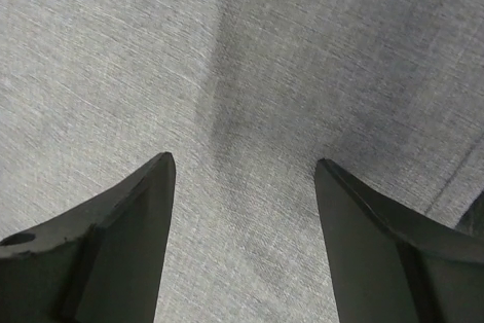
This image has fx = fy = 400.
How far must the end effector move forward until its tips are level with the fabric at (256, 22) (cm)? 3.7
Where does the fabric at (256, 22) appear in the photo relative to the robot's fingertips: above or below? Above
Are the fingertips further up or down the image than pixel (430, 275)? Up
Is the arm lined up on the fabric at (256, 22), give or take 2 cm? No
